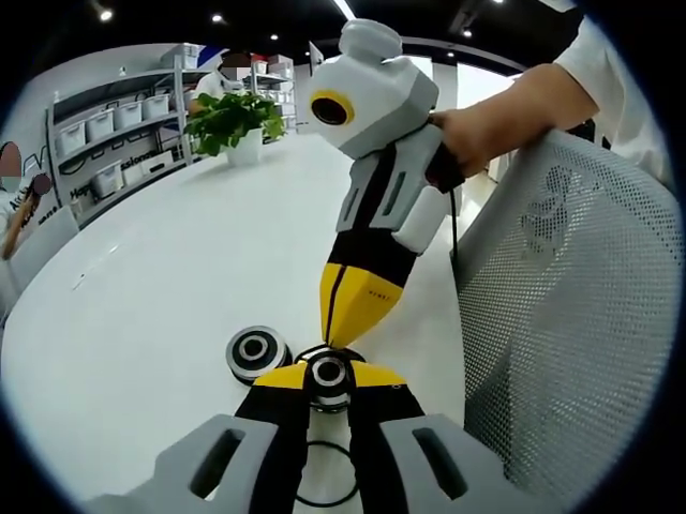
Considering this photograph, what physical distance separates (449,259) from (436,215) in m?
0.157

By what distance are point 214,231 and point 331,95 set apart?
0.282m

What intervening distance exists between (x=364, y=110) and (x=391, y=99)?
0.72 inches

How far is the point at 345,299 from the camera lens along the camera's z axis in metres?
0.112

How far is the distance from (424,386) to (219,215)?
0.391 meters

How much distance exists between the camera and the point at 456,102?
392.7cm

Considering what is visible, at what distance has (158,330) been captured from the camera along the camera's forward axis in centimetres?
16.0

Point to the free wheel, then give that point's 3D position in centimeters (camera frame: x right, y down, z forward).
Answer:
(258, 351), at (-5.3, 5.9, 13.4)

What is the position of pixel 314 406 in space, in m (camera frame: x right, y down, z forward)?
(-0.015, 0.084, 0.111)

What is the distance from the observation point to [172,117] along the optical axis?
4.699ft

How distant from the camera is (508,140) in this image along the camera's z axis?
0.136 meters

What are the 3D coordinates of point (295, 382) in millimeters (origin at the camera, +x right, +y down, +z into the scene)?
(-19, 53, 88)

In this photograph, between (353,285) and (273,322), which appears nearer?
(353,285)

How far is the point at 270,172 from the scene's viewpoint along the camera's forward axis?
567 mm

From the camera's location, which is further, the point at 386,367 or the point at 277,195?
the point at 277,195

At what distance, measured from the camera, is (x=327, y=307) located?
127 mm

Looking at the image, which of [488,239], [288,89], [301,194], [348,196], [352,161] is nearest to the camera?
[348,196]

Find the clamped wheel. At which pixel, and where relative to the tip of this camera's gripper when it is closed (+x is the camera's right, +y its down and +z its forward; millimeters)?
[329, 375], offset (-10, 10, 8)

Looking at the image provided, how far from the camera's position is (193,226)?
333 mm
